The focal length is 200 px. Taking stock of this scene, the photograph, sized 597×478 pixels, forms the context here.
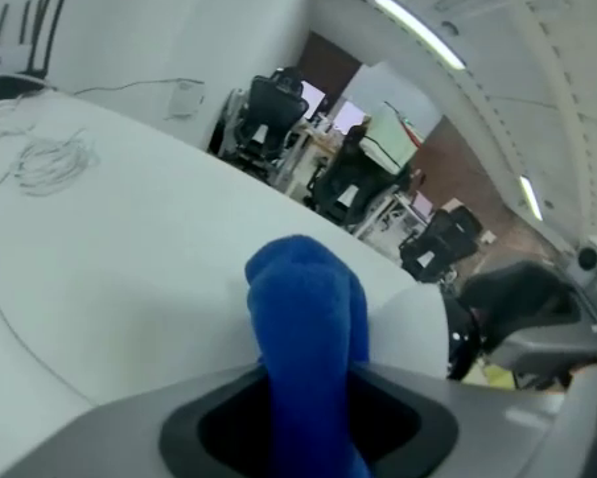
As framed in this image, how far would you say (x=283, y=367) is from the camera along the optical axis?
8.2cm

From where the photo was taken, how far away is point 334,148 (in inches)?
67.94

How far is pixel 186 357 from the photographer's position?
0.099m

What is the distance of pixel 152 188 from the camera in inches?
7.53

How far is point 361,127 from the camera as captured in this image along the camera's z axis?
1.160 metres

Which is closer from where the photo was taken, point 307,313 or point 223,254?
point 307,313

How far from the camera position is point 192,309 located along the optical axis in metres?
0.125

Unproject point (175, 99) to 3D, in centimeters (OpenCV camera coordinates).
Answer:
(-58.6, -69.4, 79.2)

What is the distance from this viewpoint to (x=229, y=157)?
6.711 feet

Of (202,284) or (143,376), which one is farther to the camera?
(202,284)

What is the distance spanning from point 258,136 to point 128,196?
1753 millimetres

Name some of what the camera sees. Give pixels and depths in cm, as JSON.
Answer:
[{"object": "cloth", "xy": [304, 312], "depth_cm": 9.1}]

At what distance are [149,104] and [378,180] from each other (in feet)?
4.374

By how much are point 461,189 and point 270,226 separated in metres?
5.849

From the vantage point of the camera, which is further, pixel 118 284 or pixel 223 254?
pixel 223 254

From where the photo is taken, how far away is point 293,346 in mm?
85

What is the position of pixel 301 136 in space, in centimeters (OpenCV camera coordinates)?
(3.5, -107.7, 201.4)

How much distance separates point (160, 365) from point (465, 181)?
5.992m
